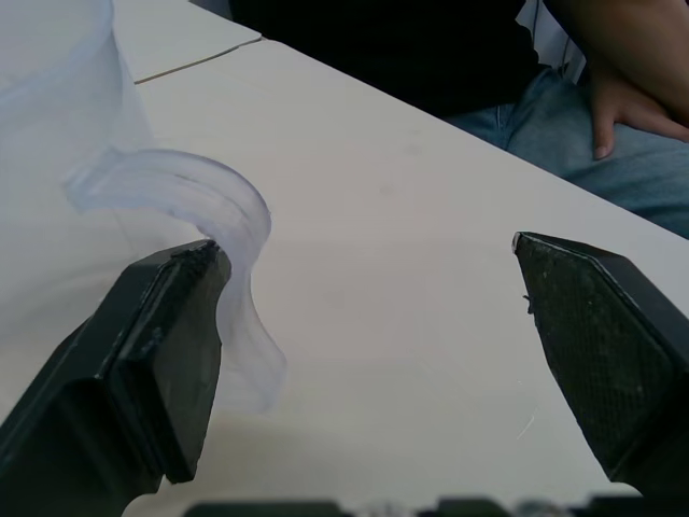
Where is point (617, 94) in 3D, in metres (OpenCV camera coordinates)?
(0.319, -0.189, 0.486)

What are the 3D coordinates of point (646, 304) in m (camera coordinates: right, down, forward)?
(0.045, 0.007, 0.063)

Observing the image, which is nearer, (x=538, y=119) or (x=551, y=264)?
(x=551, y=264)

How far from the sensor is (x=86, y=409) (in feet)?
0.183

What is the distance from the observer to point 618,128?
481mm

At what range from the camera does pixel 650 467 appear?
0.200 ft

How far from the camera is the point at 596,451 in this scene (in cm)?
7.0

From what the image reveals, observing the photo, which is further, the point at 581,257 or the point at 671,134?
the point at 671,134

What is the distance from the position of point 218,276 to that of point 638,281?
0.253 ft

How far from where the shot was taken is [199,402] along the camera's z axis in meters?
0.074

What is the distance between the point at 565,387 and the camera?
0.263 ft

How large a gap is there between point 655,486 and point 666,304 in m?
0.027

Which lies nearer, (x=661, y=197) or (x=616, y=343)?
(x=616, y=343)

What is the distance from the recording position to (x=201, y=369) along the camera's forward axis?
0.076 meters

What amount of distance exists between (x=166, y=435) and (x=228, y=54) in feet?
1.100

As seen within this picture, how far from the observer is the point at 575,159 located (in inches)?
19.58

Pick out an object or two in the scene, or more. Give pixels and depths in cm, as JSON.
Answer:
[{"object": "person", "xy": [602, 97], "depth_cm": 49.5}]

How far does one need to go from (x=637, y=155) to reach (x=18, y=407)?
0.562 m
